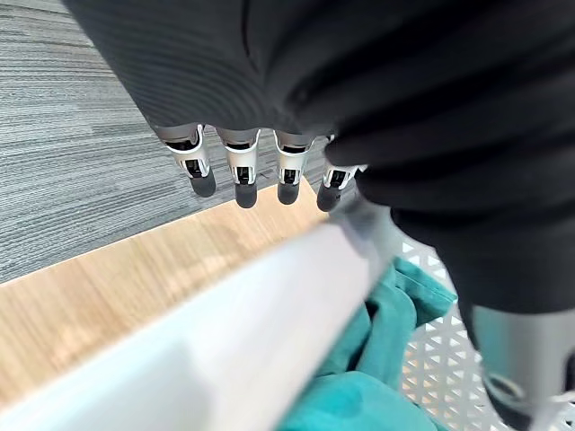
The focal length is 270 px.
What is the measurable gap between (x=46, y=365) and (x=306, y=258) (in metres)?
0.129

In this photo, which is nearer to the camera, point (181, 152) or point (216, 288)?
point (216, 288)

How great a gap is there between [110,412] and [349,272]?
0.087 metres

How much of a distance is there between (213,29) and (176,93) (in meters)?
0.025

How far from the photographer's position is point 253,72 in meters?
0.064

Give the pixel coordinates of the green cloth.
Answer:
(386, 331)

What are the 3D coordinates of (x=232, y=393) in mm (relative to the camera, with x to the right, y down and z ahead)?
(-18, 48, 78)

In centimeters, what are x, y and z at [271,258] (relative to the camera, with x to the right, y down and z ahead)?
(-0.9, 1.3, 10.4)

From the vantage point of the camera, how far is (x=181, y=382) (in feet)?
0.246

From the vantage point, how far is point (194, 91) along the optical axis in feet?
0.241

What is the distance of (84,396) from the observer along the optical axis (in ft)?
0.233

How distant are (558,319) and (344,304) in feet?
0.209

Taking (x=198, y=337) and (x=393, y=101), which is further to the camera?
(x=198, y=337)

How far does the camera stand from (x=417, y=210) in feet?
0.214

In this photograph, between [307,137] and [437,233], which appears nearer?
[437,233]

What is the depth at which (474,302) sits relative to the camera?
0.209 ft

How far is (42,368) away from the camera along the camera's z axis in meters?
0.122

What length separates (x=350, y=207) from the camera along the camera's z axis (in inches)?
5.23
